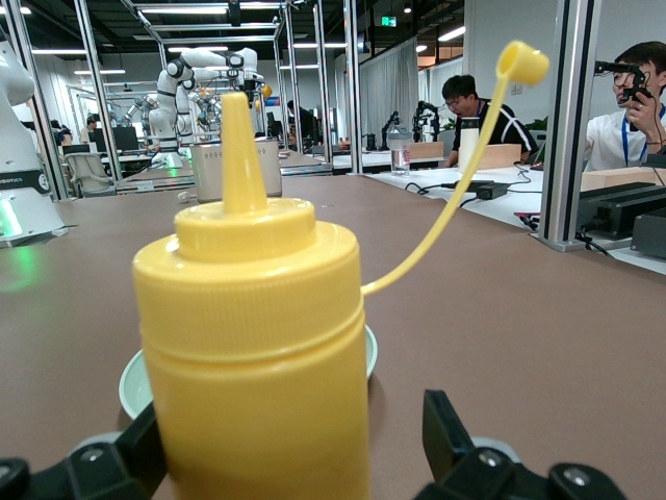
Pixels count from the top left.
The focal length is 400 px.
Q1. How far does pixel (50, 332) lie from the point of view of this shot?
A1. 44.2 centimetres

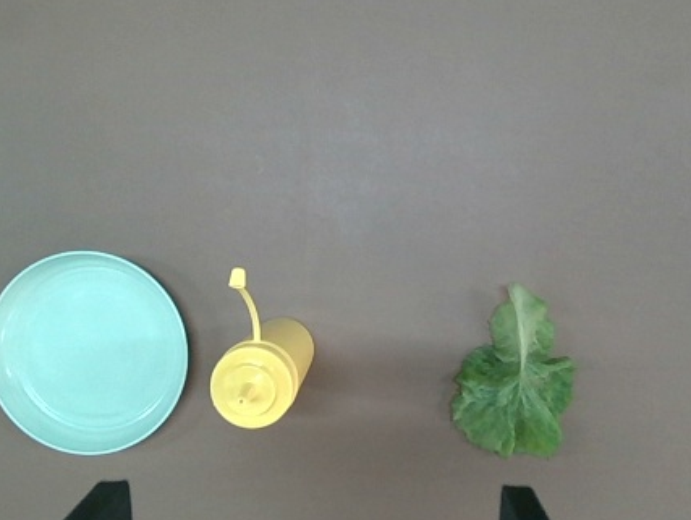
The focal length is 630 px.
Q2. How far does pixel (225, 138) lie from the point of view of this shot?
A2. 61.9 centimetres

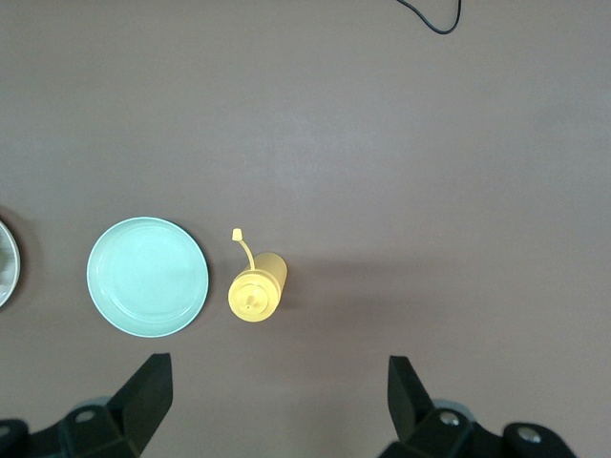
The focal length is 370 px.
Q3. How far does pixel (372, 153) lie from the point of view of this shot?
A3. 59.3 centimetres

